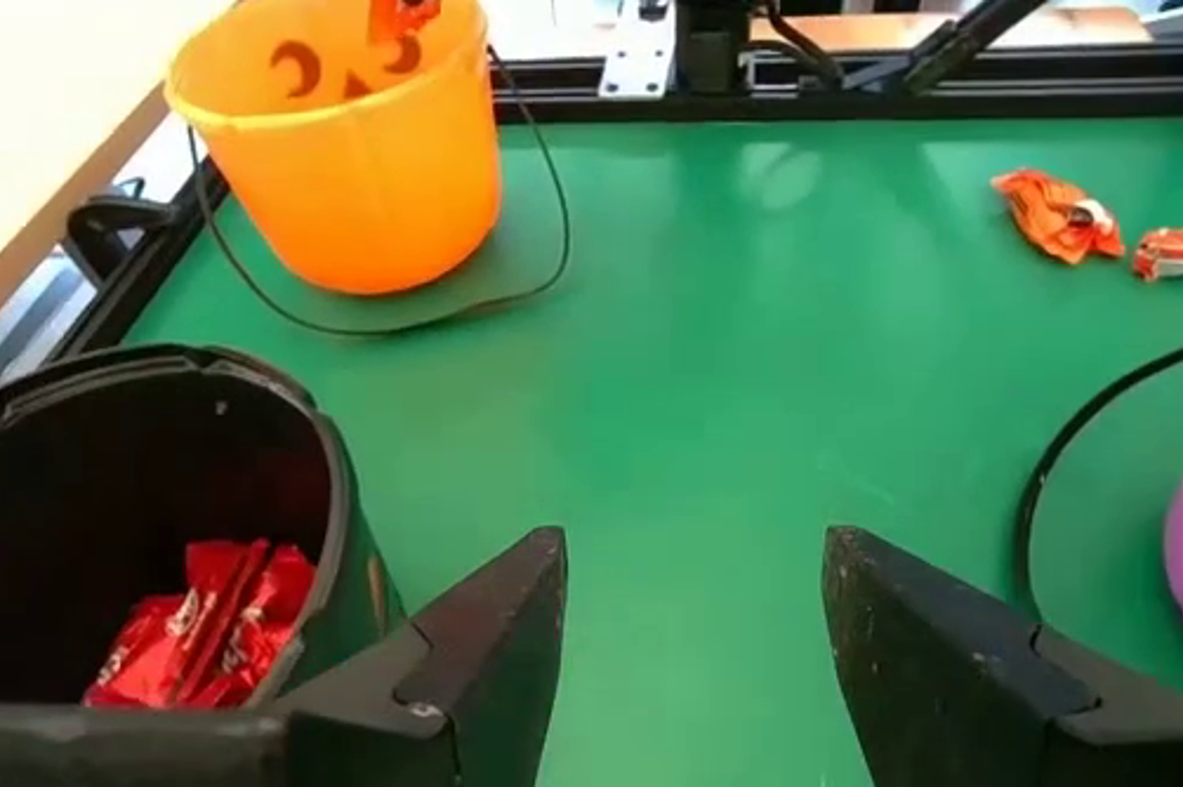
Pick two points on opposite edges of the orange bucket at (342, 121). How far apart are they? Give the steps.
True size: about 15.4 cm
Edge pixels: (208, 147), (496, 147)
Apparent size = 496 - 208 = 288 px
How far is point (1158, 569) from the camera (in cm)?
32.3
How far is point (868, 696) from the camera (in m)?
0.09
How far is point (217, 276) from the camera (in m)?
0.51
